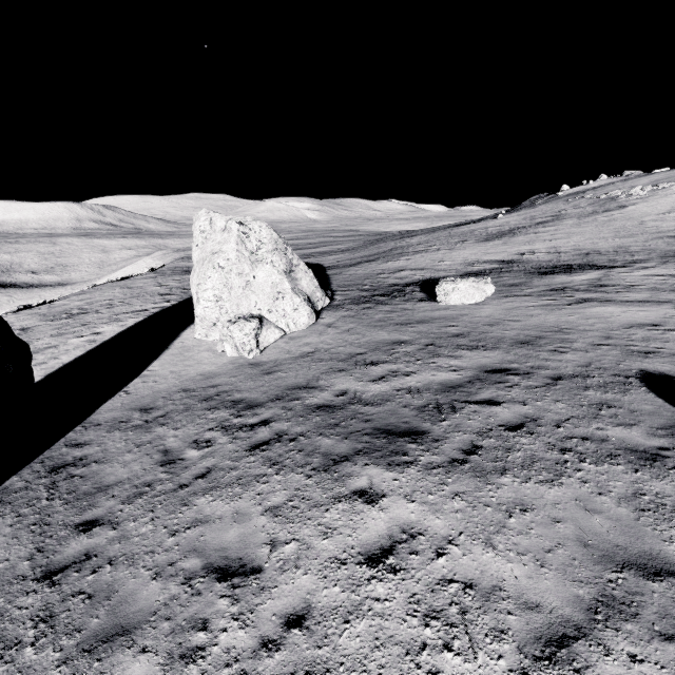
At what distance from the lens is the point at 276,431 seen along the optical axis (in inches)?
339

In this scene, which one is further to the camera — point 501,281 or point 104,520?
point 501,281

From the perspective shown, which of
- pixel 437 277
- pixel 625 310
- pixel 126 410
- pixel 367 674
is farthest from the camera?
pixel 437 277

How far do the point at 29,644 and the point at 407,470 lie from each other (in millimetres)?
6342

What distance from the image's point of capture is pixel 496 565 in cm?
461

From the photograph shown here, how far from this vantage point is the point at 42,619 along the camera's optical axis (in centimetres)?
529

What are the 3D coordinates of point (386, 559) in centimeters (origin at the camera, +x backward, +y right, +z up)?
(-496, 72, -327)

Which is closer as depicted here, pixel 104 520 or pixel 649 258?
pixel 104 520

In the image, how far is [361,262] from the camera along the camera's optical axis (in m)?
36.5

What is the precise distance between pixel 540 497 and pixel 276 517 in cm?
449

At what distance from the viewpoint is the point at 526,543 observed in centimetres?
484

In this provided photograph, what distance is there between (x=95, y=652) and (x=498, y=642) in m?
5.33

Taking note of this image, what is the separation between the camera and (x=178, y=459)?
8555 millimetres

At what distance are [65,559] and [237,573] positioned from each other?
12.3 feet

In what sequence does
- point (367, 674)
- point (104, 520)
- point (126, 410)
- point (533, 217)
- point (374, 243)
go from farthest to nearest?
point (374, 243), point (533, 217), point (126, 410), point (104, 520), point (367, 674)

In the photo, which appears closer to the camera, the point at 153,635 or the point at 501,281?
the point at 153,635

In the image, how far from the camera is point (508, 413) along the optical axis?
7750mm

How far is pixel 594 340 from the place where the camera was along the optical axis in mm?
11156

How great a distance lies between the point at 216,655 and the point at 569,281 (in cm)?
2116

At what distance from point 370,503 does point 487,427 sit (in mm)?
3226

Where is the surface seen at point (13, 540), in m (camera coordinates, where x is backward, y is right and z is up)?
(-7.07, -6.79, -4.25)

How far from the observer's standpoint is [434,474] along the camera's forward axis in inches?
245

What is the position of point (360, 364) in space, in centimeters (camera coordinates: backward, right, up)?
(-1160, 78, -92)
